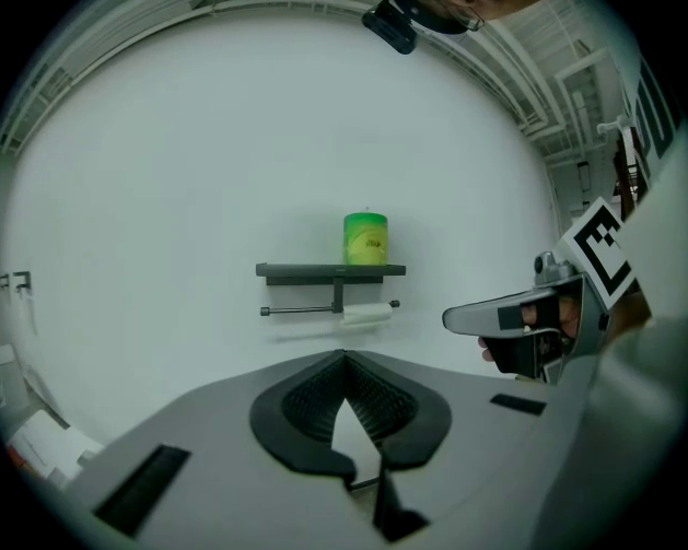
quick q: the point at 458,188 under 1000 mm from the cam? yes
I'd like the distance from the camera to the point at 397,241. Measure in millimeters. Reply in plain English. The point at 397,241 lies at roughly 420 mm from the camera.
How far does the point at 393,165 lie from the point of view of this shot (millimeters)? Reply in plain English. Along the camera's viewing axis, the point at 393,165 is 411 mm out.
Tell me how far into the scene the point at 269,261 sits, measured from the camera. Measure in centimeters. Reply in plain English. Looking through the camera, the point at 269,261 is about 33.9 cm away.
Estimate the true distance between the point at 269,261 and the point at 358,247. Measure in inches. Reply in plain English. The vector from the point at 269,261 to the point at 358,247 has a length of 7.5 in.
